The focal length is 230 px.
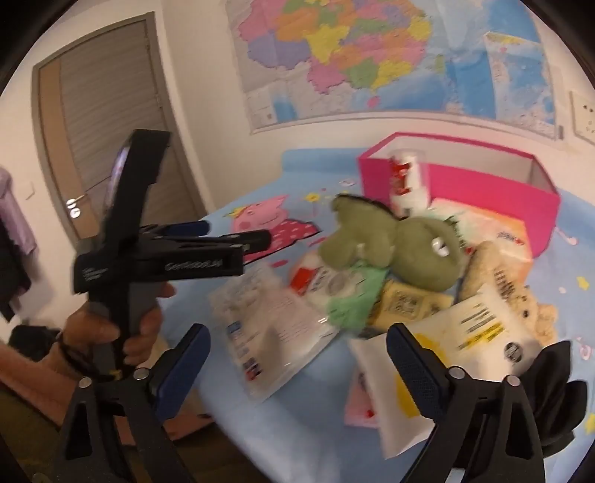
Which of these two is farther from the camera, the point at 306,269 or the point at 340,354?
the point at 306,269

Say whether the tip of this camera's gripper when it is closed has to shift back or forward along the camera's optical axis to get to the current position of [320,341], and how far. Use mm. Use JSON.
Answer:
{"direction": "forward", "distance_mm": 60}

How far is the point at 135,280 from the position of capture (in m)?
0.12

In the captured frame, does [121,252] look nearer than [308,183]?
Yes

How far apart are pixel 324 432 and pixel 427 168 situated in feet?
0.87

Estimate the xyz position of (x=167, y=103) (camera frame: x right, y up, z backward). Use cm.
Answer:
(-81.2, 96.5, -98.8)

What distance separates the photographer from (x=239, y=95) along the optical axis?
0.67 m

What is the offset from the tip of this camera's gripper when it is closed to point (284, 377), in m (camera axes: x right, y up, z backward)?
(-0.014, -0.060, -0.044)

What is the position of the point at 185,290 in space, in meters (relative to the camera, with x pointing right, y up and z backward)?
(-0.166, -0.043, -0.302)

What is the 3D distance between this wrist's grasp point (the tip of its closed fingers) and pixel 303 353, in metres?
0.07

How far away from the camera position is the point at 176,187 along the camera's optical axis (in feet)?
4.04

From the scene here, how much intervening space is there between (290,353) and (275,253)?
163 mm

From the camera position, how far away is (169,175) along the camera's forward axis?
1173mm

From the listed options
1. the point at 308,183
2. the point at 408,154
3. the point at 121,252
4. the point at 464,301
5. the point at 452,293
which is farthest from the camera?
the point at 308,183

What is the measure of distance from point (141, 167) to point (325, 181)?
1.532 ft

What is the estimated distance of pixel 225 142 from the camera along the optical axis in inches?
35.53

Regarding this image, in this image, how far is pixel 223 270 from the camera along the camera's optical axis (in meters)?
0.15

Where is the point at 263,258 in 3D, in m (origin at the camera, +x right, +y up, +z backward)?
(-0.049, 0.003, -0.315)

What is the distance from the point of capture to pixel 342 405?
0.15 m

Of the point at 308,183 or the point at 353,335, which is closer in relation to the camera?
the point at 353,335

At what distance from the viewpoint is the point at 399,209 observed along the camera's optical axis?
0.814ft

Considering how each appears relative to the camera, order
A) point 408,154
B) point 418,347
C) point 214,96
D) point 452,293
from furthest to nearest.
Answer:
point 214,96 > point 408,154 > point 452,293 > point 418,347

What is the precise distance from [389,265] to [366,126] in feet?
1.41

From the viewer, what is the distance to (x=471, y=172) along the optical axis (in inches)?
7.78

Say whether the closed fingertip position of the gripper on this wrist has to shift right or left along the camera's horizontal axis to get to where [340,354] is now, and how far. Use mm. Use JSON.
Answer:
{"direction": "right", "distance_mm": 34}

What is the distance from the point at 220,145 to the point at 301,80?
602mm

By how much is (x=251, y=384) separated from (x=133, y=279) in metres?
0.13
